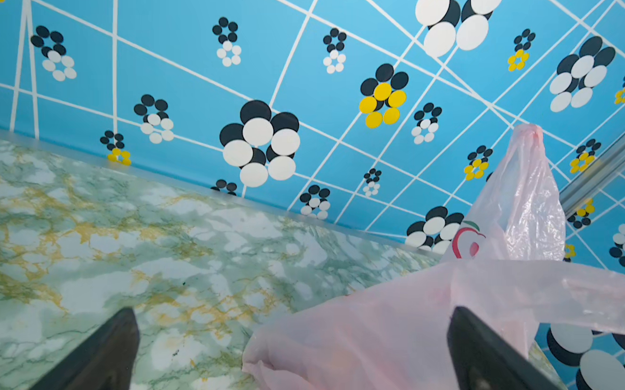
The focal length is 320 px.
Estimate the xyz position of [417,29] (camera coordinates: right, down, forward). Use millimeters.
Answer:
(172, -256, 499)

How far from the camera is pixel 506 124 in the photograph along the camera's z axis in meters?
0.661

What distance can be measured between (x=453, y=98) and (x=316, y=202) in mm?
329

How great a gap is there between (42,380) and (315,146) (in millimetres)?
560

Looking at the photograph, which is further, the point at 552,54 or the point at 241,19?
the point at 552,54

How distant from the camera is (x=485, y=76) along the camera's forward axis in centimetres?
57.9

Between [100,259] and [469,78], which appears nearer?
[100,259]

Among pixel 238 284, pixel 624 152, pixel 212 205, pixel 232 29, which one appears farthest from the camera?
pixel 624 152

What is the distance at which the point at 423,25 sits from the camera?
1.627 feet

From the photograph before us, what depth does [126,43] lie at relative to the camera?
0.422 metres

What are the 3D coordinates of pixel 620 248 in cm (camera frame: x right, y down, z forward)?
(65.0, 10.1, 74.2)

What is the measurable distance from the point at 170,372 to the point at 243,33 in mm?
422

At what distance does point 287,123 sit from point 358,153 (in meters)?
0.161

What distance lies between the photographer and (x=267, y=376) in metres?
0.382

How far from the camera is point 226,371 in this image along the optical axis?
1.328 feet

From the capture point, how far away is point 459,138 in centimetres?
66.1

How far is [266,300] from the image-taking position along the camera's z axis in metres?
0.497

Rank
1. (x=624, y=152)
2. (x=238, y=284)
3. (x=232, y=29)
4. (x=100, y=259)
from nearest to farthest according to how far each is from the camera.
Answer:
(x=100, y=259), (x=232, y=29), (x=238, y=284), (x=624, y=152)

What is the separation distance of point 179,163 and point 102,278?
233 mm

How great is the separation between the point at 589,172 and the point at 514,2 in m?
0.482

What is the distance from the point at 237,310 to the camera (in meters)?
0.461

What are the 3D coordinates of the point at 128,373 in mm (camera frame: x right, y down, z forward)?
(-54, 48, 98)
